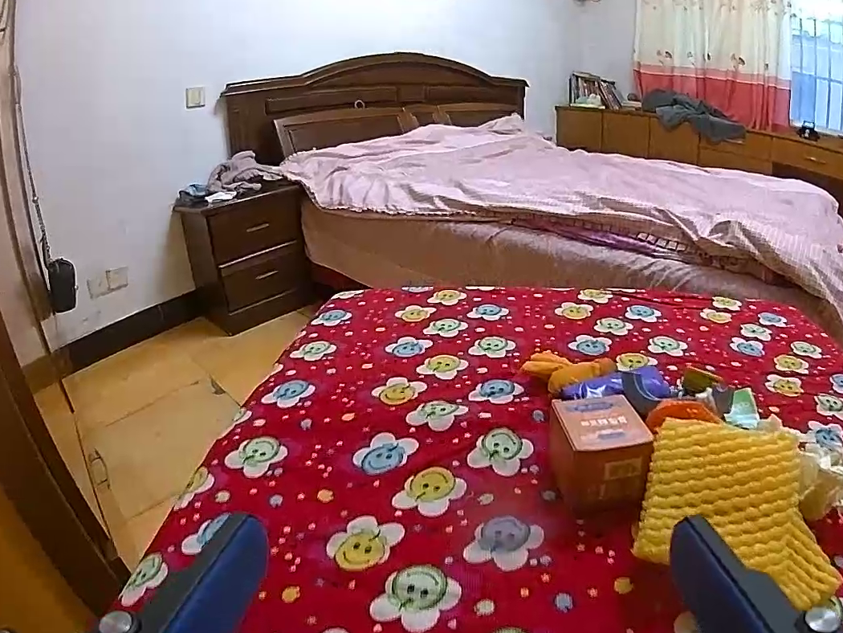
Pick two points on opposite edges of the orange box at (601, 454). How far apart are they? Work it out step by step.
Real span ~ 6.1 cm
Edges: (598, 399), (605, 508)
Span in the image = sqrt((605 - 598)**2 + (508 - 399)**2) = 109 px
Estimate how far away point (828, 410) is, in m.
0.329
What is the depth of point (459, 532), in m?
0.251
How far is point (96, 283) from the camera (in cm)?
152.9
